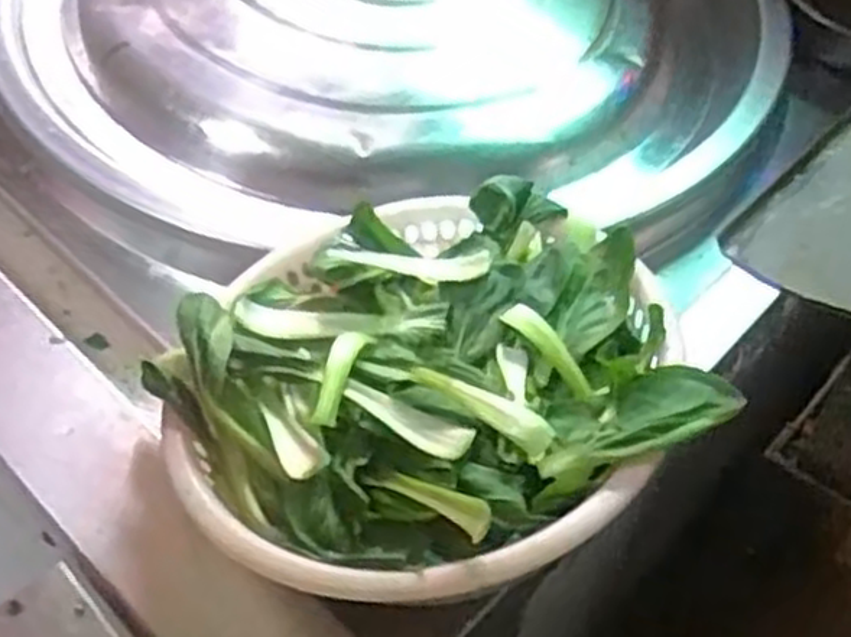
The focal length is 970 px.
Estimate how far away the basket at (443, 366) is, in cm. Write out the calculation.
Edge pixels: (189, 516), (651, 273)
Actual span ≈ 32.1 cm
Apparent span = sqrt((651 - 189)^2 + (516 - 273)^2) = 522 px
Depth = focal length * actual span / apparent span = 970 * 32.1 / 522 = 59.6 cm
